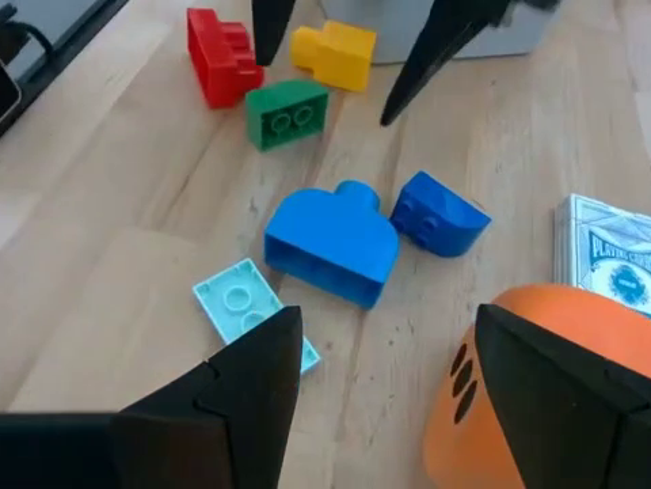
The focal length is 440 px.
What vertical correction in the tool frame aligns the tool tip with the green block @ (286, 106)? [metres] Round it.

up by 0.04 metres

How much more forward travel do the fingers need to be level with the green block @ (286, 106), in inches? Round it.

7 inches

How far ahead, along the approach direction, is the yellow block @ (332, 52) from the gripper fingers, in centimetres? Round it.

23 centimetres

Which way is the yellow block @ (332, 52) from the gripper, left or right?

left

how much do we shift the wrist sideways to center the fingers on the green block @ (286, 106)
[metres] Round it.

left by 0.05 metres

